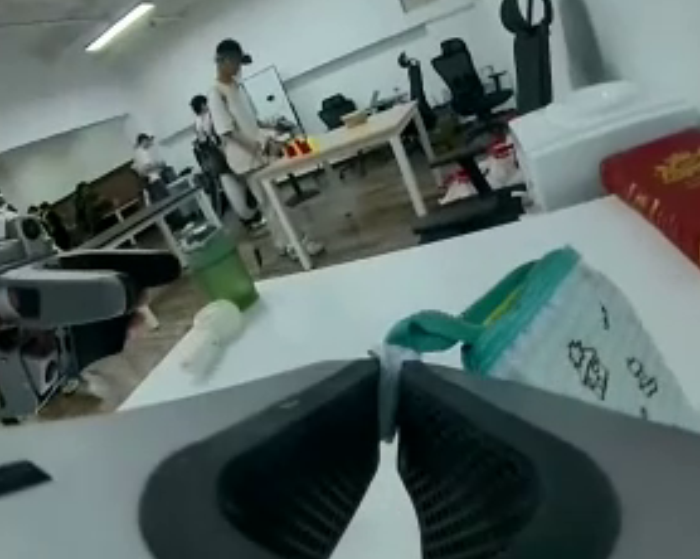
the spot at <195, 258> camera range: 63.4 cm
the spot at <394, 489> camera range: 29.6 cm
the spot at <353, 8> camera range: 393.9 cm
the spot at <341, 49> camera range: 427.4 cm
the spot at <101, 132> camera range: 523.4 cm
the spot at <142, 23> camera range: 457.4 cm
